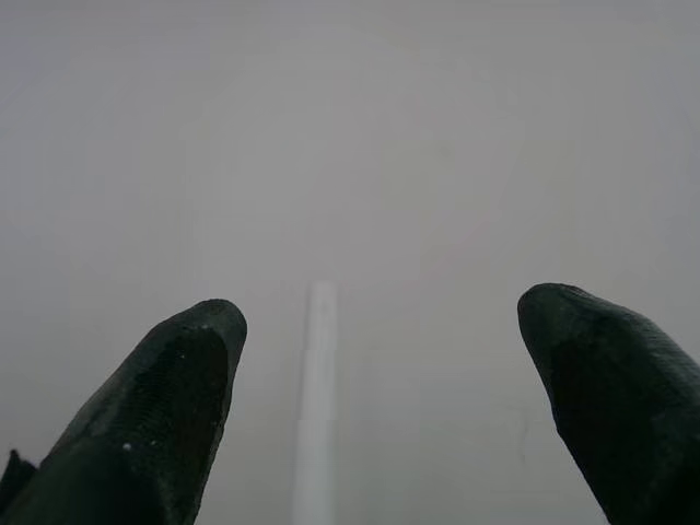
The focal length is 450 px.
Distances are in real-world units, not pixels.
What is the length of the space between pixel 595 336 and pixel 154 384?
0.229ft

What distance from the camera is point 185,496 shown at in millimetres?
67

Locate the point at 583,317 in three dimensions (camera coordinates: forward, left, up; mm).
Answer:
(77, -40, -10)

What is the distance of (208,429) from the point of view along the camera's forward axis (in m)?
0.07

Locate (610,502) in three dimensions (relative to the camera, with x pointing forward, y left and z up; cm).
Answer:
(6.9, -4.0, -3.8)

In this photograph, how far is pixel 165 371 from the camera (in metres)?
0.07

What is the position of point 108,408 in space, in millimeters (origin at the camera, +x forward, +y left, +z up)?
(61, 34, -20)

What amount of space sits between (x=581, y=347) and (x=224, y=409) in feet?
0.22

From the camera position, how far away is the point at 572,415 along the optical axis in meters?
0.08

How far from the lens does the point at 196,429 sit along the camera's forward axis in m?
0.07

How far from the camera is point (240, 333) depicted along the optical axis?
0.315ft

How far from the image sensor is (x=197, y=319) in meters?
0.08

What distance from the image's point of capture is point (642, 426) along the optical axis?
0.06 metres

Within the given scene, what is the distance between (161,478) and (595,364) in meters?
0.07

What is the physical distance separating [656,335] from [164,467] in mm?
75

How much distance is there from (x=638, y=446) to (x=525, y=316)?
38 mm

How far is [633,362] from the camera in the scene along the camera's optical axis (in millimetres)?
66
